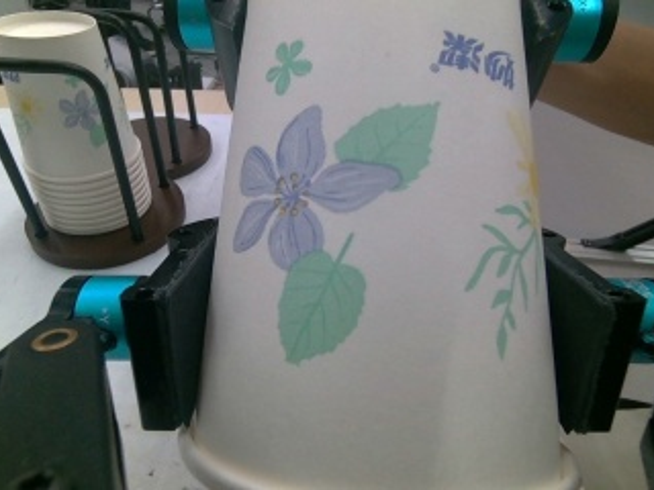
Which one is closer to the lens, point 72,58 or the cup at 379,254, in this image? cup at 379,254
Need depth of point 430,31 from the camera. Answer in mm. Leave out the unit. 70
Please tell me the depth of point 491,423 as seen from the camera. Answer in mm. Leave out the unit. 68
